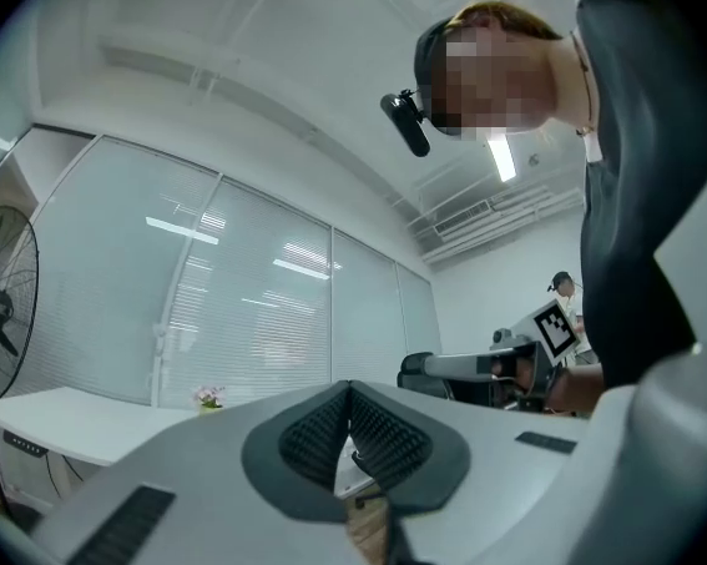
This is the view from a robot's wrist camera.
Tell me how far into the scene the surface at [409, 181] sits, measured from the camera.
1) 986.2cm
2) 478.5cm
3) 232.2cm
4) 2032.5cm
3
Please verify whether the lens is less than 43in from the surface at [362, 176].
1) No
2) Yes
1
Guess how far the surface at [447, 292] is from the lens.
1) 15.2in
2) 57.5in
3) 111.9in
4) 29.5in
3
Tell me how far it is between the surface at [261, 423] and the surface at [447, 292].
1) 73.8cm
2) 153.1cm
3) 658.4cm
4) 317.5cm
4
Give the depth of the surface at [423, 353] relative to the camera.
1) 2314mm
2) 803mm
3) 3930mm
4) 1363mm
4
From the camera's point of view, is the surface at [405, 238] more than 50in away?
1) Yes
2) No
1
